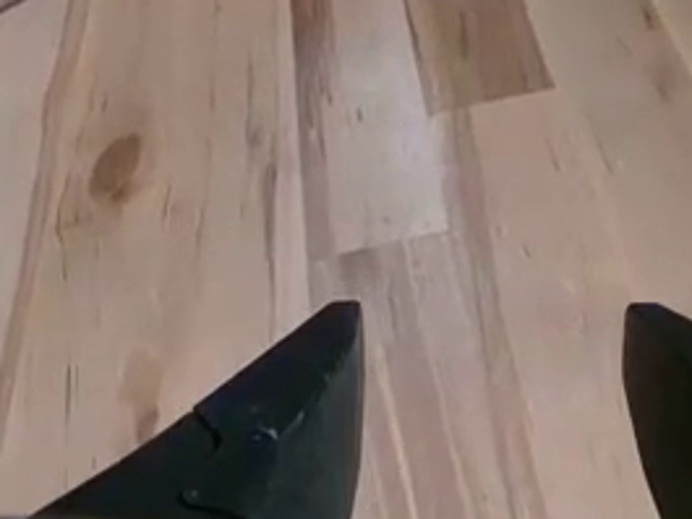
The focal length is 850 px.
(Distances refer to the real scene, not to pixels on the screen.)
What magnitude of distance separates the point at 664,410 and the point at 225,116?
0.242m

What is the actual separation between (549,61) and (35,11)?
0.229 metres

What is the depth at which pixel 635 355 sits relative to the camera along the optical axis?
0.099 m

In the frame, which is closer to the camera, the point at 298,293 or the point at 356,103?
the point at 298,293

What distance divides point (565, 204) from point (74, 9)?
23.9cm

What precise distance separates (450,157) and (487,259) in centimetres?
4.3

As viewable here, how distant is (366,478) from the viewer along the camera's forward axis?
21.6 centimetres

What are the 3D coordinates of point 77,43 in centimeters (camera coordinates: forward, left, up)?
(35.8, 11.0, 9.0)

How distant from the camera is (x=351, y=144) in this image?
0.285 meters

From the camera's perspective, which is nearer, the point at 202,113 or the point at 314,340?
the point at 314,340

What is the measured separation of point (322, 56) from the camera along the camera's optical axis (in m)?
0.316

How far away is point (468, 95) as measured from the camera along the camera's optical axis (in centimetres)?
28.5

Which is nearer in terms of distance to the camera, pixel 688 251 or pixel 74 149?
pixel 688 251

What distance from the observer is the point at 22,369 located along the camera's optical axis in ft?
0.863

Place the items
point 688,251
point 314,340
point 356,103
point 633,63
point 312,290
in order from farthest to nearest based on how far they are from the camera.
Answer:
1. point 356,103
2. point 633,63
3. point 312,290
4. point 688,251
5. point 314,340

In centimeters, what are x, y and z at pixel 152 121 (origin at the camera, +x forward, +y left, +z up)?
(31.6, 7.0, 5.1)

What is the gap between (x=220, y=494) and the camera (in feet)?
0.206

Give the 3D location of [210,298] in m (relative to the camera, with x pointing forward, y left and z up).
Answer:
(0.261, 0.040, -0.011)

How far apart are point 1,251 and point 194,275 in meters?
0.073

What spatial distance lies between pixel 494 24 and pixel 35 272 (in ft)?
0.590

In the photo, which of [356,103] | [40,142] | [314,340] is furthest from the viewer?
[40,142]

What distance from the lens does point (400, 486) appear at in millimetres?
213

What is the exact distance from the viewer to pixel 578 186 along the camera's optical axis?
0.252 meters
